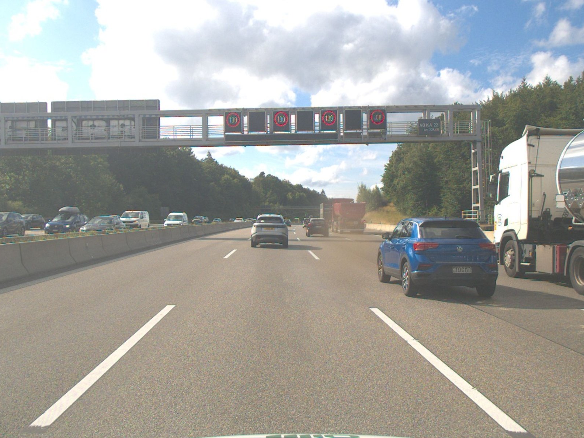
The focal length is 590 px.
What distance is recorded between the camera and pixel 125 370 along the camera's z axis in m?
5.86

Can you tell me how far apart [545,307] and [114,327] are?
7.15 m

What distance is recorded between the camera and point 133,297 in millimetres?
11173

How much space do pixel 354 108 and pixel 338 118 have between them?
5.19 feet

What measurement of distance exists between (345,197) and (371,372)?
61.8m

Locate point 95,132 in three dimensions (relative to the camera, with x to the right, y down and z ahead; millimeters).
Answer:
(-15970, -6696, 47510)

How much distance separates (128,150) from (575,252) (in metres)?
41.3

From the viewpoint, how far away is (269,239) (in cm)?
2839

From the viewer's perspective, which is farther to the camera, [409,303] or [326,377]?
[409,303]

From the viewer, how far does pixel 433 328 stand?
8300 millimetres

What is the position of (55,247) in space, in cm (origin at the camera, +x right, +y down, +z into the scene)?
(-674, 77, 1666)

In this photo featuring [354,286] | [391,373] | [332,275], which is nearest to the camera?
[391,373]

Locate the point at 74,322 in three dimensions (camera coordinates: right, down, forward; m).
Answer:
(-3.17, 1.43, 8.54)

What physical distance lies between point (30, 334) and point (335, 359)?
4033 mm

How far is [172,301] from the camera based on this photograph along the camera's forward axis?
1061cm

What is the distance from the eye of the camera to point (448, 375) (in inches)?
235

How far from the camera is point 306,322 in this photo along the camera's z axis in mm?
8672

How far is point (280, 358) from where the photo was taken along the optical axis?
648 cm

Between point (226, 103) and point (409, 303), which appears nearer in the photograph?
point (409, 303)

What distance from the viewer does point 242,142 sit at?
46723 mm

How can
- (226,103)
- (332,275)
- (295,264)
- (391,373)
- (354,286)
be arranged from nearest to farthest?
(391,373), (354,286), (332,275), (295,264), (226,103)

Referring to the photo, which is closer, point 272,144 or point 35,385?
point 35,385

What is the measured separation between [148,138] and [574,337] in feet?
145
